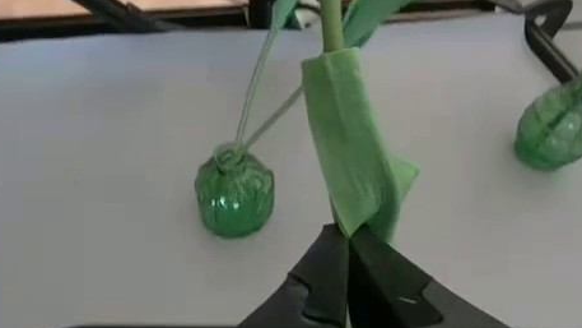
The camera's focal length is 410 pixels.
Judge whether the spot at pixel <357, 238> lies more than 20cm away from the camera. no
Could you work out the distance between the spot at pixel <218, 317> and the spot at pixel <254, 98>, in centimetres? about 23.3cm
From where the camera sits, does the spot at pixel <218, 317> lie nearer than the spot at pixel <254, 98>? yes
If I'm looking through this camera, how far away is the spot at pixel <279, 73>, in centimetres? about 48.1cm
